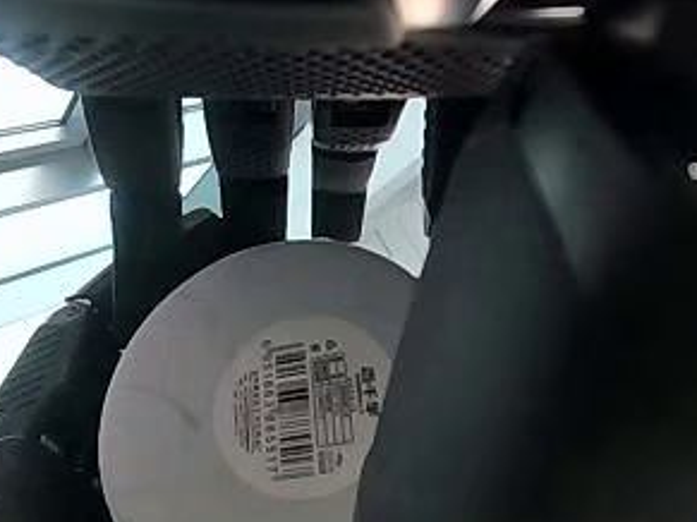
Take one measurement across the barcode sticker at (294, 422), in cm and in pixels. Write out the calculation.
True span ~ 2.7 cm
Endpoints: (277, 494), (319, 319)
Span in the image = sqrt((319 - 277)**2 + (494 - 319)**2) = 180 px
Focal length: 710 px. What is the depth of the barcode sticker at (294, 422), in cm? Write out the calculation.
Depth = focal length * true span / span in the image = 710 * 2.7 / 180 = 10.7 cm
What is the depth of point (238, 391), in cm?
10.9
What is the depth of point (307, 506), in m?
0.10
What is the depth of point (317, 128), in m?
0.13
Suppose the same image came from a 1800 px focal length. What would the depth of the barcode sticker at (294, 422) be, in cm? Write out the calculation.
Depth = focal length * true span / span in the image = 1800 * 2.7 / 180 = 27.0 cm
